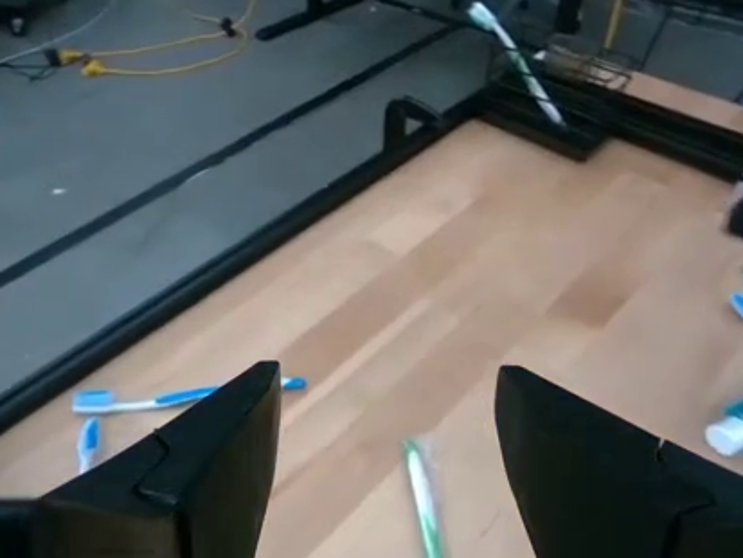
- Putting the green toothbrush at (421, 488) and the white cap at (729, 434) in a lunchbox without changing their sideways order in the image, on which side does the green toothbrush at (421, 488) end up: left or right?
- left
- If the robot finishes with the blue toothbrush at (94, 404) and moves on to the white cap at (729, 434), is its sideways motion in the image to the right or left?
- right
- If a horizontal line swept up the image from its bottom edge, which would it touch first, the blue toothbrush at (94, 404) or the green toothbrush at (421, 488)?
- the green toothbrush
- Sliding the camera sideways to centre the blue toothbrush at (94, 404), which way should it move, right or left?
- left
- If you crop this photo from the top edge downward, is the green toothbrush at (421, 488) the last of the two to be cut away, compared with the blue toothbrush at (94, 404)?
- yes
